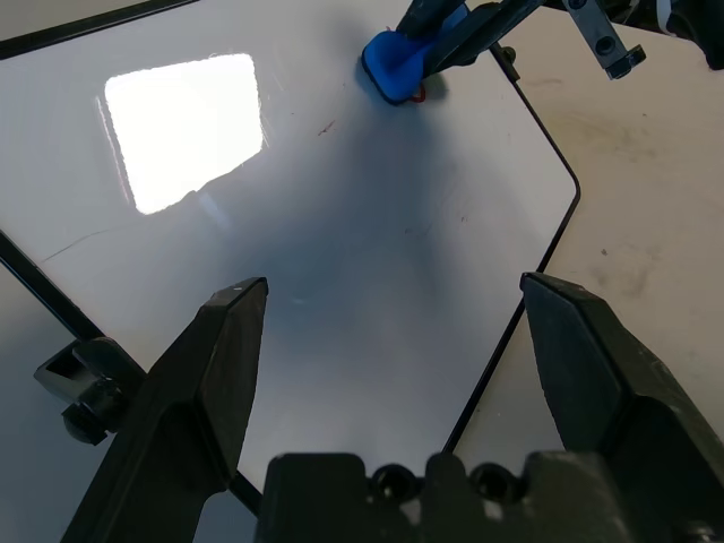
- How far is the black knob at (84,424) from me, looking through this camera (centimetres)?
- 7.6 centimetres
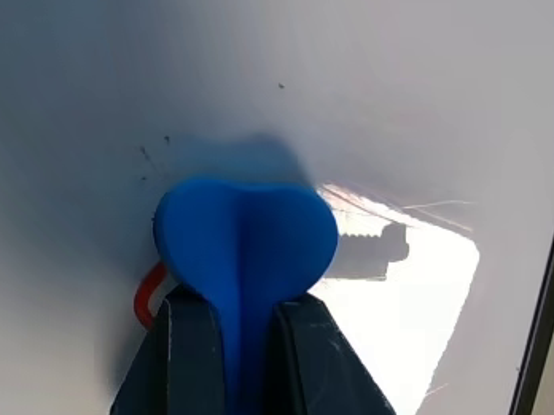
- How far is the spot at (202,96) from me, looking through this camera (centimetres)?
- 12.6 centimetres
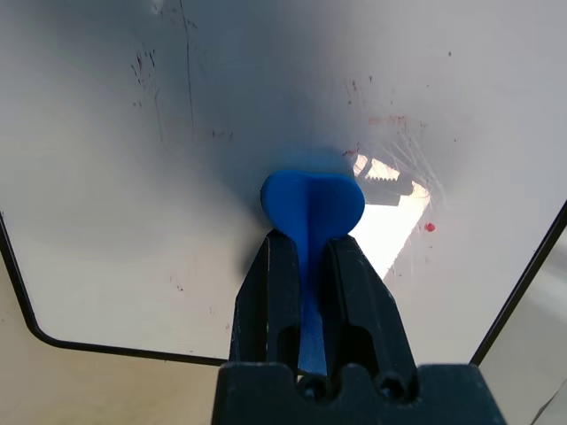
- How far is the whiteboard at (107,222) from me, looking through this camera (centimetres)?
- 14.1 centimetres
